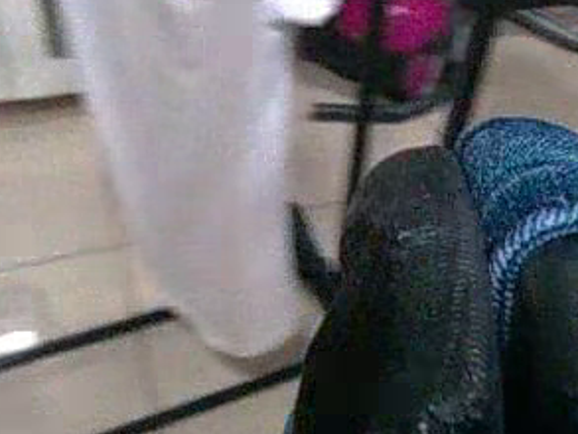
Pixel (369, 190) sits 8cm from the camera.
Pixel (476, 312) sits 6cm from the camera.
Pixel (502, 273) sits 7cm from the camera.
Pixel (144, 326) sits 98cm from the camera.
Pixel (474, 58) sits 74cm from the camera.
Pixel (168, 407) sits 91cm from the camera.
